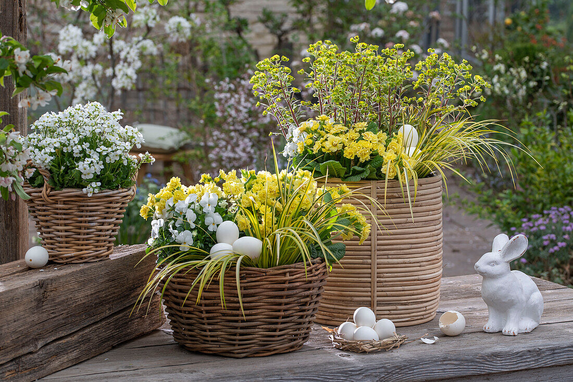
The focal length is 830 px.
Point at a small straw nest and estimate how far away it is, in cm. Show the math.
Pixel: (364, 343)
Edges: (330, 338), (403, 342)
Size in pixels = sqrt((403 - 330)^2 + (342 - 338)^2) = 73 px
True size ≈ 15.7 cm
Depth = focal length * true size / size in pixels = 830 * 15.7 / 73 = 178.5 cm
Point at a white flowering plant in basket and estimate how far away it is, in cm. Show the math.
Pixel: (84, 149)
Edges: (24, 146), (154, 159)
Size in pixels = sqrt((154 - 24)^2 + (159 - 146)^2) = 131 px
True size ≈ 27.9 cm
Depth = focal length * true size / size in pixels = 830 * 27.9 / 131 = 176.8 cm
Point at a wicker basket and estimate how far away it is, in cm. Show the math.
Pixel: (262, 311)
Edges: (171, 321), (320, 299)
Size in pixels = sqrt((320 - 171)^2 + (321 - 299)^2) = 151 px
True size ≈ 31.1 cm
Depth = focal length * true size / size in pixels = 830 * 31.1 / 151 = 170.9 cm
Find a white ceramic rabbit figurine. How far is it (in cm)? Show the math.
Pixel: (508, 289)
Edges: (499, 235), (516, 335)
Size in pixels = sqrt((516 - 499)^2 + (335 - 235)^2) = 101 px
True size ≈ 22.6 cm
Depth = focal length * true size / size in pixels = 830 * 22.6 / 101 = 185.7 cm
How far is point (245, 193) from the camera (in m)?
1.81
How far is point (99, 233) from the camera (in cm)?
180.7
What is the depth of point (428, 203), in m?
1.93
